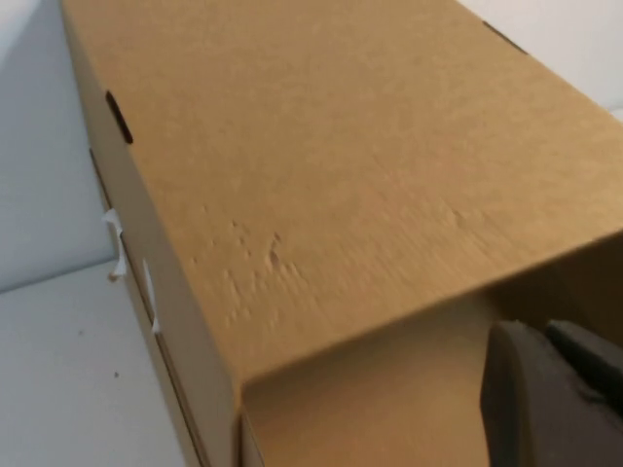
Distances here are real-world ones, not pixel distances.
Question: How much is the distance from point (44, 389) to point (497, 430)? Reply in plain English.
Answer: roughly 472 mm

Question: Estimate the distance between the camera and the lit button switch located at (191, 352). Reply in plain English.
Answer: I can't find the lit button switch in this picture.

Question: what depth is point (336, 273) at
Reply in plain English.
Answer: 244 mm or so.

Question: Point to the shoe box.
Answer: (330, 184)

